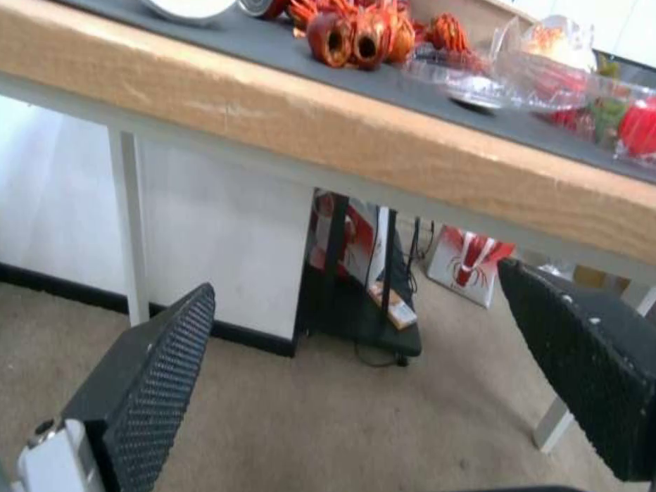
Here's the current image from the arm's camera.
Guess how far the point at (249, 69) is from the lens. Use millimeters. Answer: It's roughly 155 mm from the lens.
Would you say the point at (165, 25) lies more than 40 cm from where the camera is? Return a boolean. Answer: false
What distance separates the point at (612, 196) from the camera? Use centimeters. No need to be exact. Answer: It's 15 cm away.
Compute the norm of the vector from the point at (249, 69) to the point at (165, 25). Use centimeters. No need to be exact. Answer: 6 cm
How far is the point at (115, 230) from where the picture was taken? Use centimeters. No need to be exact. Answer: The point at (115, 230) sits about 91 cm away.
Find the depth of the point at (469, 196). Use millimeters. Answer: 150 mm or so.
